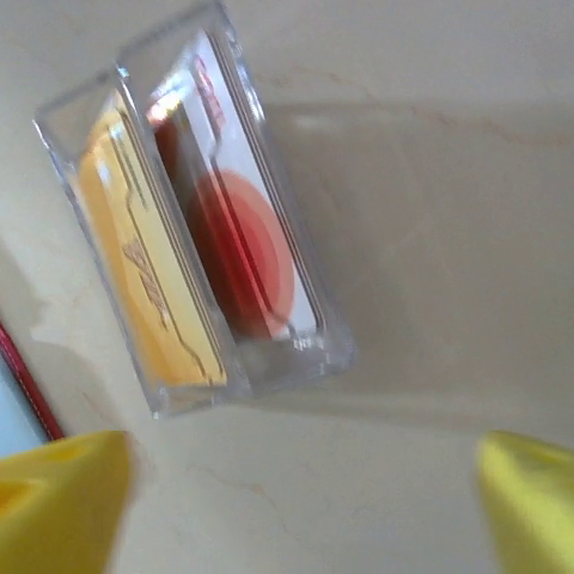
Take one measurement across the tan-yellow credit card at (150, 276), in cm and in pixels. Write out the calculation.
True span ≈ 9.3 cm
Opposite edges: (95, 125), (190, 385)
Span in pixels = √((190 - 95)² + (385 - 125)²) = 277 px
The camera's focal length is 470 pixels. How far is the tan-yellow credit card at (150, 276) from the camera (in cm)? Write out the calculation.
Distance from the camera = focal length · true span / span in pixels = 470 · 9.3 / 277 = 15.8 cm
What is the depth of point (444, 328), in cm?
18.4
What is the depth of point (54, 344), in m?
0.19
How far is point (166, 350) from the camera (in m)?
0.17
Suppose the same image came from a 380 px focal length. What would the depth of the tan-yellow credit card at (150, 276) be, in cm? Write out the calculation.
Distance from the camera = focal length · true span / span in pixels = 380 · 9.3 / 277 = 12.8 cm
